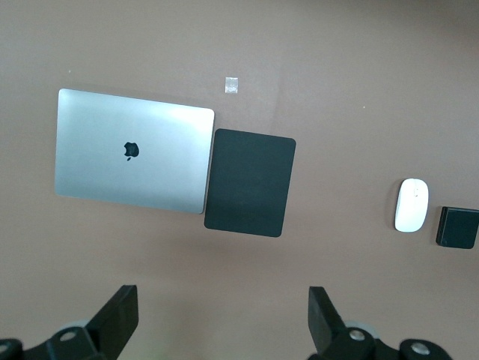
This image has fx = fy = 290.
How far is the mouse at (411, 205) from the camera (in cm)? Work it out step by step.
Physical span ≈ 11.1 cm
Endpoints: (408, 232), (416, 178)
Apparent span = √((416 − 408)² + (232 − 178)²) = 55 px
Distance from the camera = focal length × physical span ÷ apparent span = 290 × 11.1 ÷ 55 = 58.5 cm
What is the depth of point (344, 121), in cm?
57.4
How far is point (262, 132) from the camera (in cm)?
57.7
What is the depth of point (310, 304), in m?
0.15
